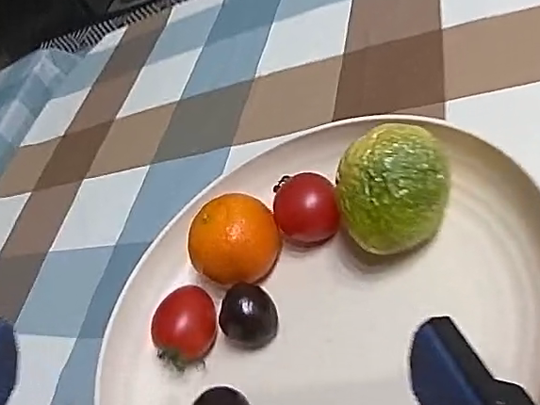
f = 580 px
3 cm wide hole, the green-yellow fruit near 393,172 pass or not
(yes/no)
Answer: No
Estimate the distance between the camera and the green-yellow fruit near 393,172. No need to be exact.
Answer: Roughly 21 cm
